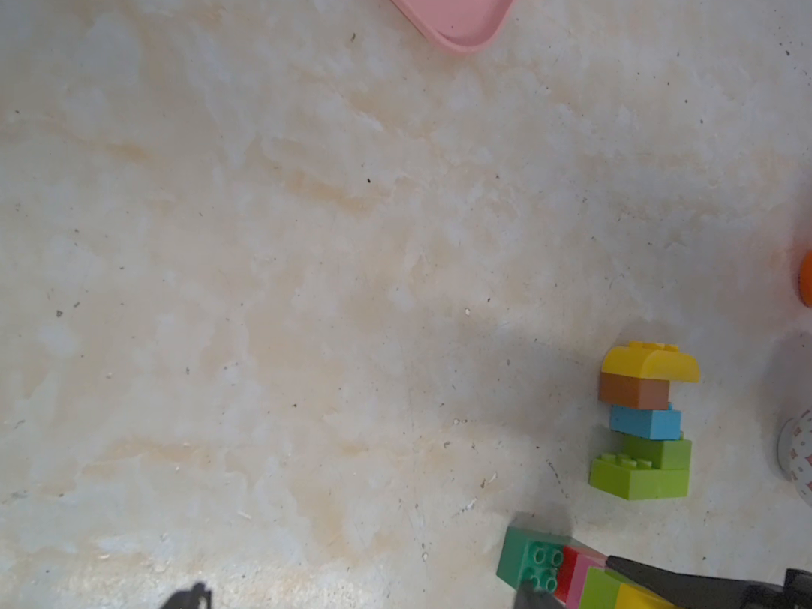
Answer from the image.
Compute the depth of the red brick near 573,565 in camera coordinates. In inches, please. Leave out the unit.
=> 12.6
Relative to the hand, does the red brick near 573,565 fall on the left or right?
=> right
